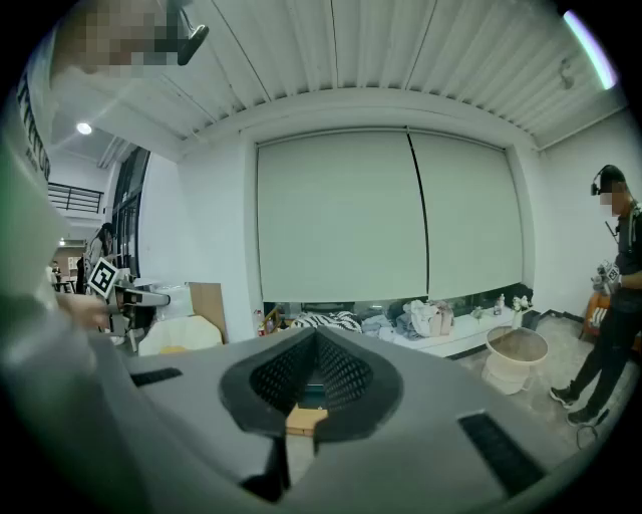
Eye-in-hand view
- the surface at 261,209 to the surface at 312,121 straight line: 1.09 m
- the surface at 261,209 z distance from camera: 1.55 m
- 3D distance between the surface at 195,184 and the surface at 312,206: 1.47 m
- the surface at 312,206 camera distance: 1.46 m
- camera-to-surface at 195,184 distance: 1.43 m
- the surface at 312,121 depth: 1.30 m
